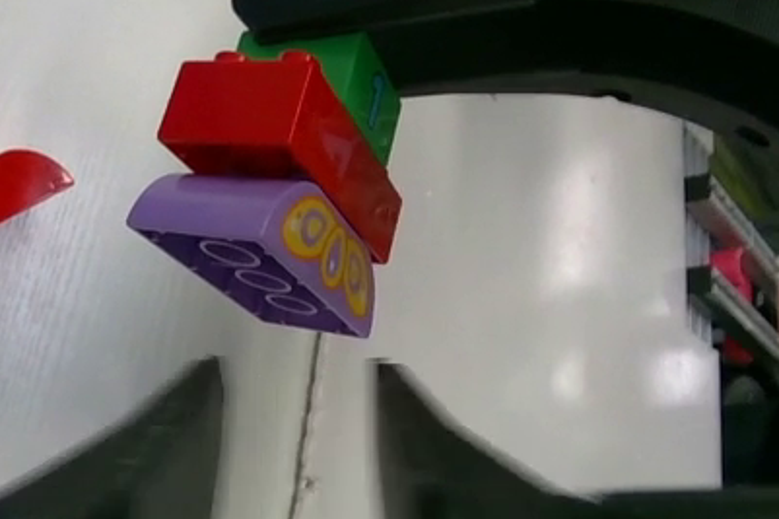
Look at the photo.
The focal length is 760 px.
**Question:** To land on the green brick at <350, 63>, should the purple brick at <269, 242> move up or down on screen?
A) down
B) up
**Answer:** B)

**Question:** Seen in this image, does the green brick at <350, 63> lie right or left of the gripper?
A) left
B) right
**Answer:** B)

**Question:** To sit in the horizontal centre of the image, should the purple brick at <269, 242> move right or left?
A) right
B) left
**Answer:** A)

